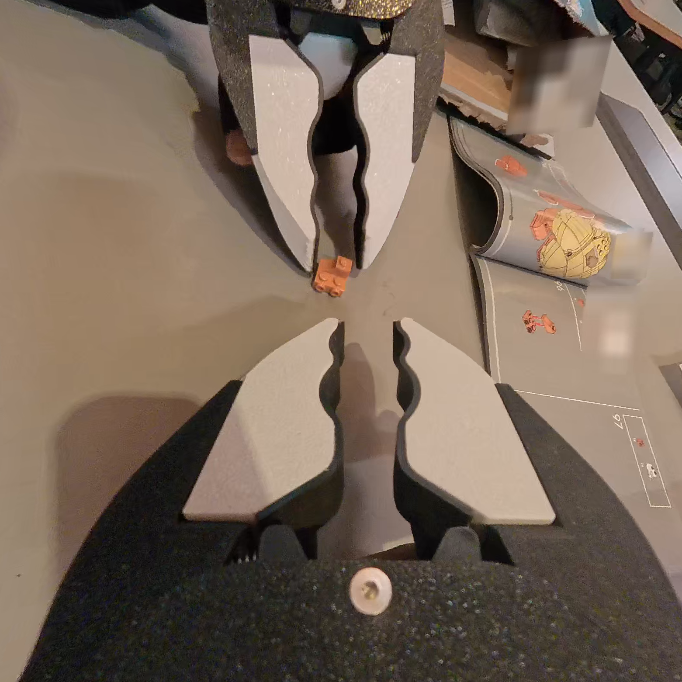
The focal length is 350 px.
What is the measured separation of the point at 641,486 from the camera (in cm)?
19.4

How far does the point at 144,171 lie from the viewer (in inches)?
7.39

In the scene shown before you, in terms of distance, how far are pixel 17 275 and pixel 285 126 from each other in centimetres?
12.2

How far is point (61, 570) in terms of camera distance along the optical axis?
116 mm

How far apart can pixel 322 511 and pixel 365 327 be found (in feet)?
0.403

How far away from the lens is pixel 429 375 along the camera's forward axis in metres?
0.095

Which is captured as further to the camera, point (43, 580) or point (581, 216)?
point (581, 216)

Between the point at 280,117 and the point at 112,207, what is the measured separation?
3.51 inches

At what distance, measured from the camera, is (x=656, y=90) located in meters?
2.001

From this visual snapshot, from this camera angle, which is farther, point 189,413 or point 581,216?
point 581,216

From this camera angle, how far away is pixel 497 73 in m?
0.369

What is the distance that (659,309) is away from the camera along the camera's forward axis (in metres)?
0.283

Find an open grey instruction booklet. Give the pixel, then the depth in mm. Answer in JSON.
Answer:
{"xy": [540, 337], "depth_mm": 217}

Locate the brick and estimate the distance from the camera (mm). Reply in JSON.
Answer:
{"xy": [332, 275], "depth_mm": 188}

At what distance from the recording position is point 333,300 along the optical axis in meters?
0.188

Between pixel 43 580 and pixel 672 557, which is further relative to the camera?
pixel 672 557

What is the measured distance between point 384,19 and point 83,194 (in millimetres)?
151

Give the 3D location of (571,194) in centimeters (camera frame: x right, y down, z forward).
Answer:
(20.4, -12.8, 29.5)

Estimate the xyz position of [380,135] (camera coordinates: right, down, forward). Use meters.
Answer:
(0.019, -0.092, 0.160)
